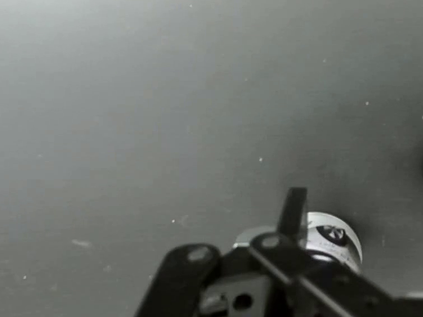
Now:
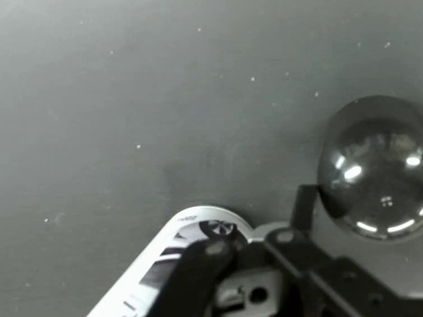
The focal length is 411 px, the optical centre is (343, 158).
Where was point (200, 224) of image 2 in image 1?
[317, 228]
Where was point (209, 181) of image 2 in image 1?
[320, 191]
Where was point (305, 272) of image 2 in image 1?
on the gripper
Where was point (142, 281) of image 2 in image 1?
hidden
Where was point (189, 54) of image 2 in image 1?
[314, 81]
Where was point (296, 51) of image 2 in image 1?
[408, 80]
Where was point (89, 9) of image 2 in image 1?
[232, 44]
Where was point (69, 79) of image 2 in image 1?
[209, 102]
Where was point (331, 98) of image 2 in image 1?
out of view
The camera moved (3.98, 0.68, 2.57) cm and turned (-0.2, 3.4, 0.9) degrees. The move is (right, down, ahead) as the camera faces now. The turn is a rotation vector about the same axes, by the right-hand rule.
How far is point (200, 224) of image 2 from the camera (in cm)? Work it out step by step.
Match in image 1: (317, 228)
Lens distortion: small
With the camera's turn undone = (317, 228) rotated by (0.2, -3.4, -0.9) degrees = (294, 227)
Parallax in x = 294 - 200 = 94 px
Pixels from centre = 294 - 343 = -49 px
Depth = (focal length · move right - pixels from centre · move ahead) / parallax = (411 · 3.98 - (-49) · 2.57) / 94 = (1635.78 - (-125.93)) / 94 = 1761.71 / 94 = 18.7 cm
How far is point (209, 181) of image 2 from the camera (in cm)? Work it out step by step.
Match in image 1: (320, 191)
Lens distortion: small
With the camera's turn undone = (320, 191) rotated by (0.2, -3.4, -0.9) degrees = (296, 190)
Parallax in x = 296 - 209 = 87 px
Pixels from centre = 296 - 343 = -47 px
Depth = (focal length · move right - pixels from centre · move ahead) / parallax = (411 · 3.98 - (-47) · 2.57) / 87 = (1635.78 - (-120.79)) / 87 = 1756.57 / 87 = 20.2 cm
